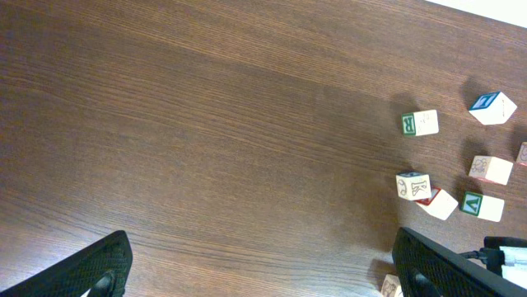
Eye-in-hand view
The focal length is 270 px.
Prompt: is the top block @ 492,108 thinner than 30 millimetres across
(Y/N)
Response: N

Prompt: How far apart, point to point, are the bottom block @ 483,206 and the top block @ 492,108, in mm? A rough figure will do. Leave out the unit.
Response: 129

